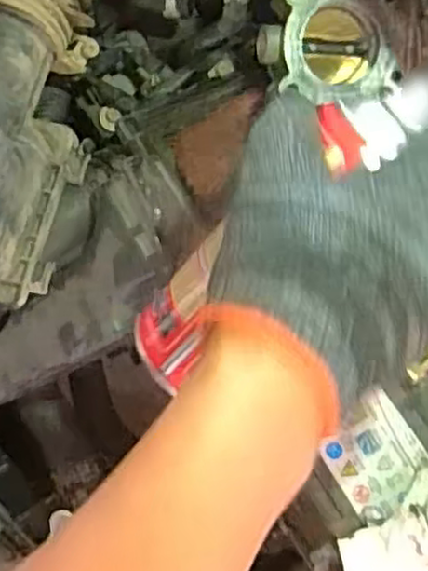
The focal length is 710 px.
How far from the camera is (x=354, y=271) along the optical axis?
0.848 feet

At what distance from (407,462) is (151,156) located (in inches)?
9.53

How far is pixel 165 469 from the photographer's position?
9.84 inches

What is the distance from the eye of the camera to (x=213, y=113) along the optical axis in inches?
19.69

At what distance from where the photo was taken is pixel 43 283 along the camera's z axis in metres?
0.427

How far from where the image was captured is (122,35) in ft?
1.660

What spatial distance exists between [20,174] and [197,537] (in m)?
0.237

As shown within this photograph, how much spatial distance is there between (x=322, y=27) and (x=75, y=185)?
0.622 feet

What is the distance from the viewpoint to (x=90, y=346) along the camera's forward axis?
44.9cm

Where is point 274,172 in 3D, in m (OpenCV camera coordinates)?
(0.024, -0.046, 0.282)

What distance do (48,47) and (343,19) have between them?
0.188m

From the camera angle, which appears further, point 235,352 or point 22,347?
point 22,347

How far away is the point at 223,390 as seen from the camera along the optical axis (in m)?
0.257

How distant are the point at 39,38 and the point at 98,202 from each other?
10.5 cm

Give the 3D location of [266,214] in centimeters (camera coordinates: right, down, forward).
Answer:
(2.0, -2.8, 27.4)

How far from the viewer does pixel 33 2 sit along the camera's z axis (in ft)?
1.289

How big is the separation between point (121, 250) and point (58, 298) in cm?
5.8

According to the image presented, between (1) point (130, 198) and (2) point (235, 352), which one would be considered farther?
(1) point (130, 198)

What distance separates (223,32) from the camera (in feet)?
1.507

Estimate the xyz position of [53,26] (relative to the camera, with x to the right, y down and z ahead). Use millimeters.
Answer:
(-96, -155, 404)
